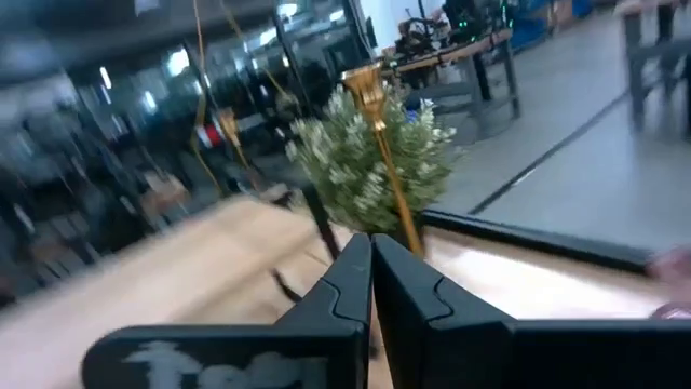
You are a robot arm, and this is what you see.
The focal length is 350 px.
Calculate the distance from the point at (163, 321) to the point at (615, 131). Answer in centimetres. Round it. I'd say 304 cm.
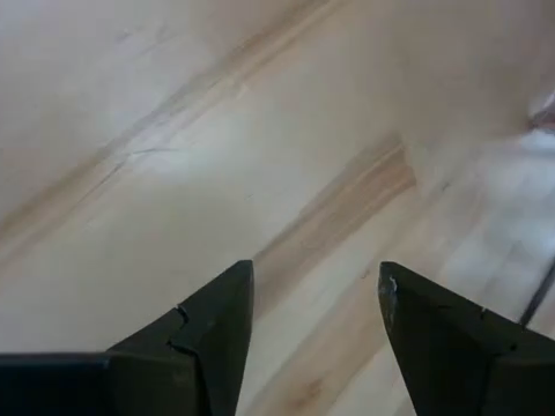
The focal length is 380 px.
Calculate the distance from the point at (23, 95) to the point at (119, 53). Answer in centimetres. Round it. I'd say 3 cm.
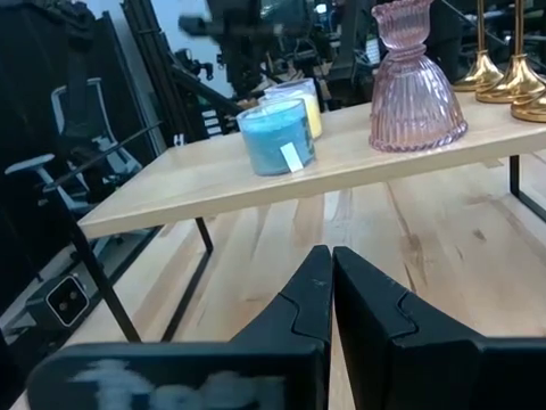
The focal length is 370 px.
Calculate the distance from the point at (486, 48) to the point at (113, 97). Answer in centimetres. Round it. I'd say 278 cm.
